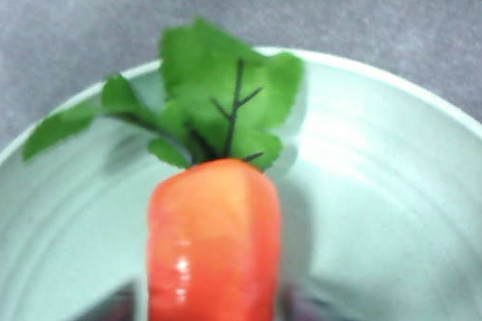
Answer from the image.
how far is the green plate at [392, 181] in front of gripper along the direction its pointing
1.9 cm
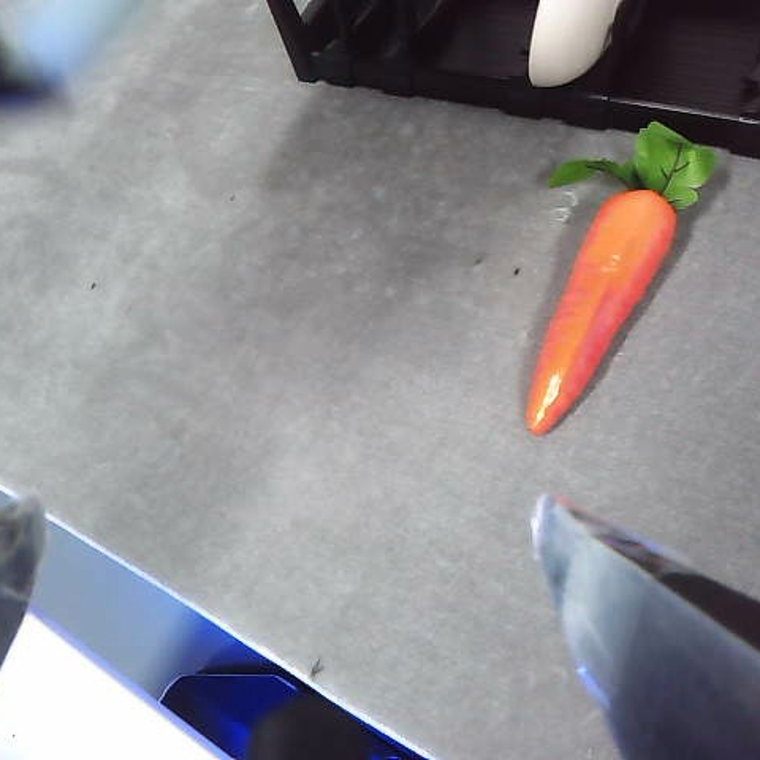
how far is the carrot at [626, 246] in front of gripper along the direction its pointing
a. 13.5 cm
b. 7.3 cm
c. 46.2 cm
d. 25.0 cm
d
